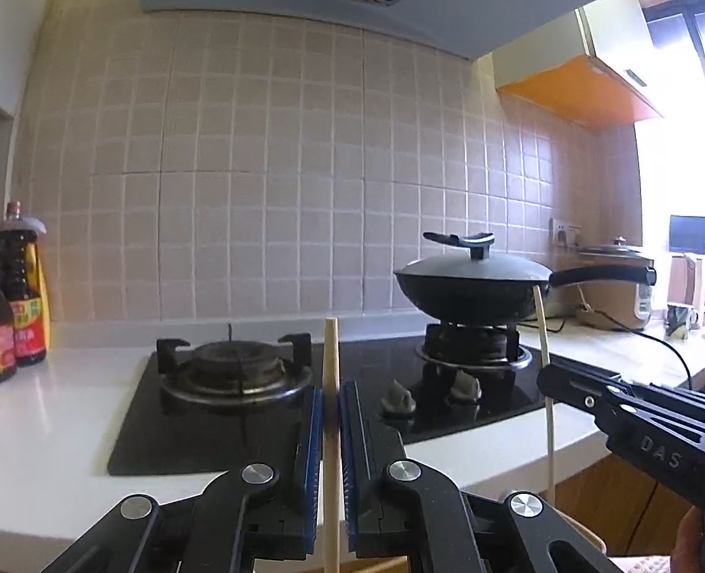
(1) Camera-to-surface at (x=605, y=147) range?
Solution: 117.0 cm
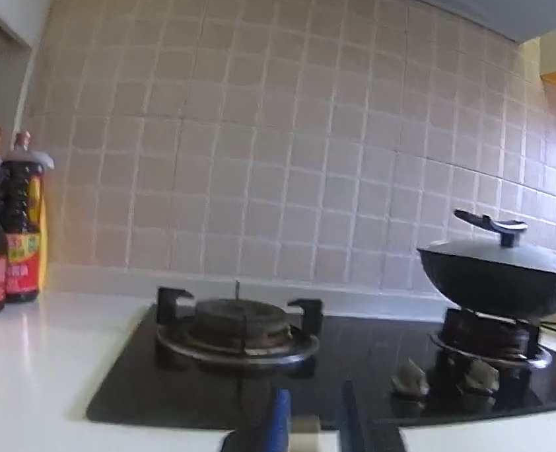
(2) Camera-to-surface at (x=6, y=376) range?
Solution: 32.0 cm
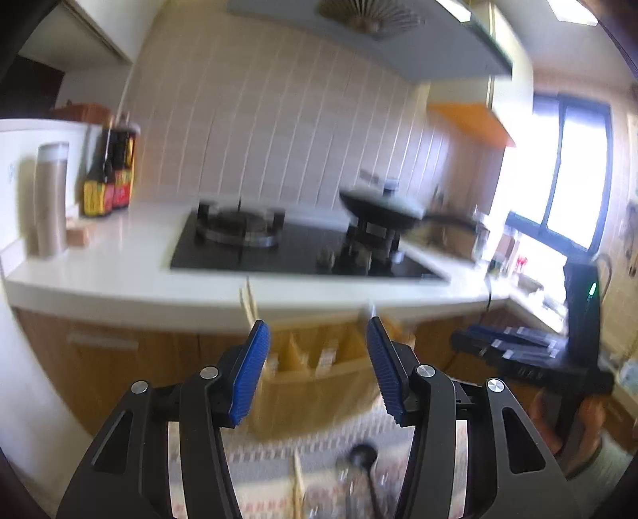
(3) Camera-to-surface at (x=398, y=231) range?
Solution: 68.7 cm
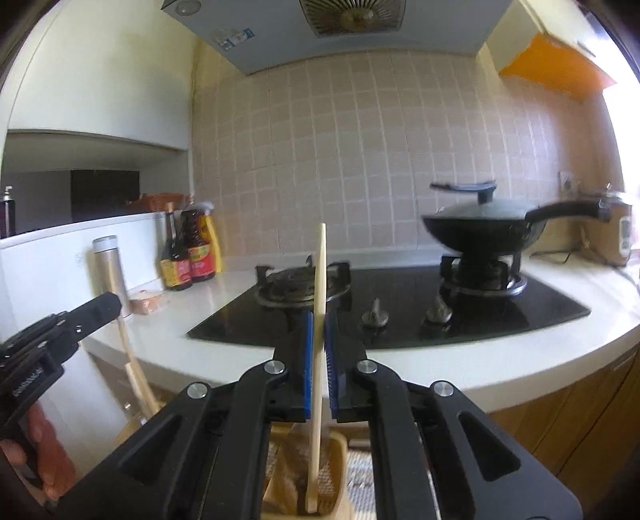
(4) Camera-to-surface at (x=417, y=251) range?
Solution: 73.5 cm
